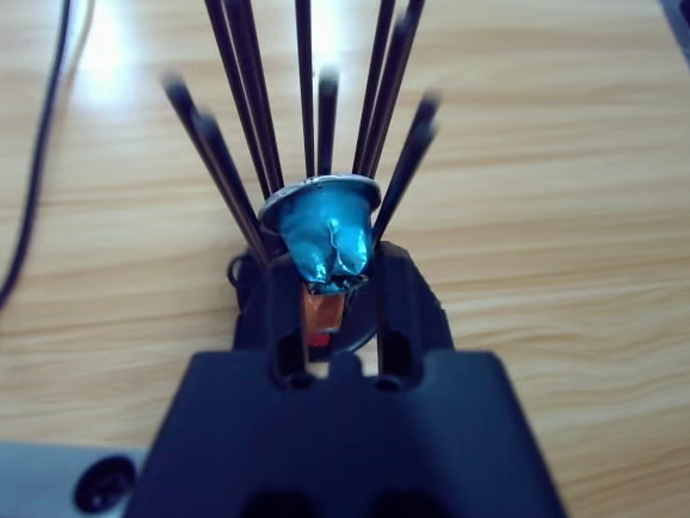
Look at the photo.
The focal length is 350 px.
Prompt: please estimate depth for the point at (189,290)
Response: 9.7 inches

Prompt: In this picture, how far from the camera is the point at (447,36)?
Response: 12.9 inches

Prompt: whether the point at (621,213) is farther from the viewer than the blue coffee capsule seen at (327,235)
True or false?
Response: True

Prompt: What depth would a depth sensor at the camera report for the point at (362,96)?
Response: 11.9 inches

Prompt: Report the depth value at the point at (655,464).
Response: 9.5 inches

